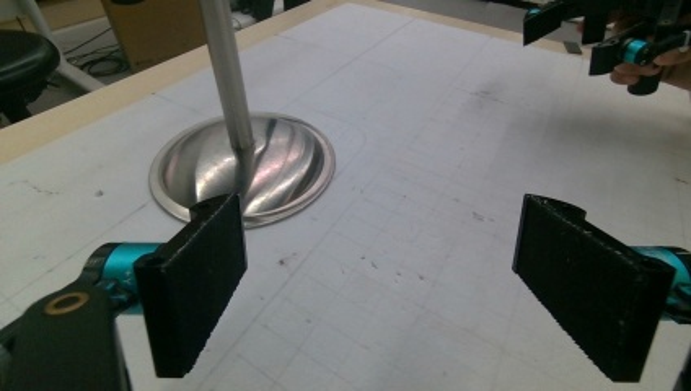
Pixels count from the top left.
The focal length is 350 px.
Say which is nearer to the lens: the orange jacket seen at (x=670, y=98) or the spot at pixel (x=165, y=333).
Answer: I can't answer that: there isn't an orange jacket in the photo.
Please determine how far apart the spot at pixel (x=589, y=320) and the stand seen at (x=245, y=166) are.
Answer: 246 mm.
